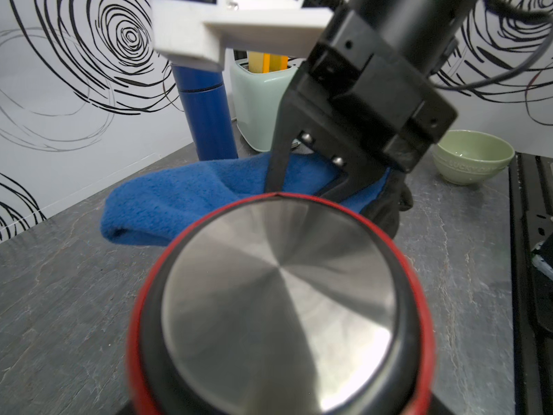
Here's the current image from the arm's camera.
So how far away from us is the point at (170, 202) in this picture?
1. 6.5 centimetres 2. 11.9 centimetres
2. 11.9 centimetres
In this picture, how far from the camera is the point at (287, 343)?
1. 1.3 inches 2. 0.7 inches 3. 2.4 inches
3. 2.4 inches
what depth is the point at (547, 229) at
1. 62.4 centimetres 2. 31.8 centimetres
2. 31.8 centimetres
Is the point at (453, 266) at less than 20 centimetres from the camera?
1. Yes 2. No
2. No
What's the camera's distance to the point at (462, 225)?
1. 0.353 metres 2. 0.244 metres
1. 0.353 metres
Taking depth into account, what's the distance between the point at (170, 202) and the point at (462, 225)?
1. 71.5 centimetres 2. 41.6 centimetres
2. 41.6 centimetres
